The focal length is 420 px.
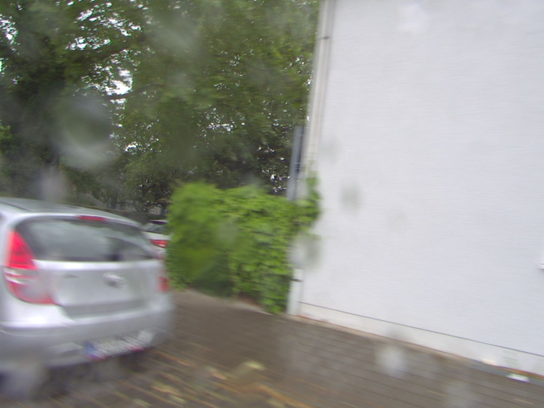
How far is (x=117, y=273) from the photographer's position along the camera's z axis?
3.54m

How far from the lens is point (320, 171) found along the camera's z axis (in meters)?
7.28

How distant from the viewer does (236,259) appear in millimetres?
7716

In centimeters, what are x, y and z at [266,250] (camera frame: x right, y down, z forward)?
(-11, 80, 741)

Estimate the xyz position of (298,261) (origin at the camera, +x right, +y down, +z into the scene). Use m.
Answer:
(0.45, 0.95, 7.15)

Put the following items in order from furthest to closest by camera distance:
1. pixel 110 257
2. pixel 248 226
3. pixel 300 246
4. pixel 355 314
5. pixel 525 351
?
pixel 248 226, pixel 300 246, pixel 355 314, pixel 525 351, pixel 110 257

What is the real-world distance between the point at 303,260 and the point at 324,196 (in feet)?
3.71

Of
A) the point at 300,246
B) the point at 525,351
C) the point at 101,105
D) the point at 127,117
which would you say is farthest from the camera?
the point at 127,117

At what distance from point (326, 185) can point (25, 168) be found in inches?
461

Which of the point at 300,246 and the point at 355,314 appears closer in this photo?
the point at 355,314

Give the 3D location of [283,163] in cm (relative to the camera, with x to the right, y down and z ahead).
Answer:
(69, -233, 2560)

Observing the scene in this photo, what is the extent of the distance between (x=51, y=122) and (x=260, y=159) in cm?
1432

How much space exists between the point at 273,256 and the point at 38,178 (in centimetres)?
1106

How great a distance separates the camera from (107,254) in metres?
3.57

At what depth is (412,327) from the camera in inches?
242

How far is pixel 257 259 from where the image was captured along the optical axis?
749 cm

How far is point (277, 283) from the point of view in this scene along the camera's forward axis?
23.6ft

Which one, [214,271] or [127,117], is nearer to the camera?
[214,271]

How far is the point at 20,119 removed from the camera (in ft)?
45.6

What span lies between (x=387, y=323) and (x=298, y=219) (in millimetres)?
2189

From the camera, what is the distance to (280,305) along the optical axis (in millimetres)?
7277

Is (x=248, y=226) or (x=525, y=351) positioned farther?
(x=248, y=226)

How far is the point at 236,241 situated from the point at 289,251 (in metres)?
1.09
